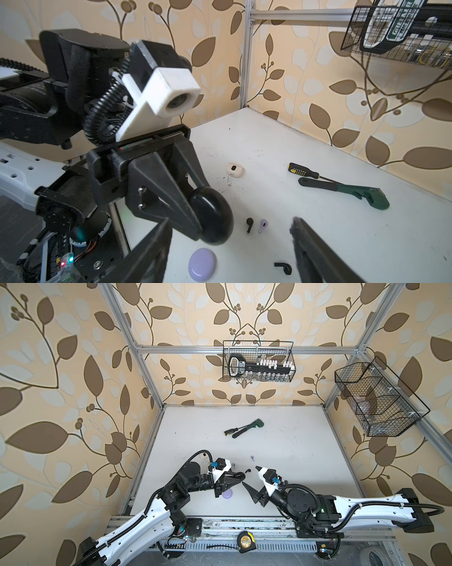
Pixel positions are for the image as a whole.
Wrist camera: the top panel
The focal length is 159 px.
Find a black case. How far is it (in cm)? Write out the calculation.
Position in the image: (212, 215)
Opposite edges: (198, 219), (231, 209)
Size in pixels = sqrt((231 - 198)^2 + (219 - 209)^2) = 34 px
Actual size ≈ 2.8 cm
Depth = focal length * actual size / size in pixels = 159 * 2.8 / 34 = 13.1 cm
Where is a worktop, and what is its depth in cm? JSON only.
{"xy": [313, 152], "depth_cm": 61.4}
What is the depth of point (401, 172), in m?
0.536
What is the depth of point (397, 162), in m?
0.535
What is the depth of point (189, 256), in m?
0.323
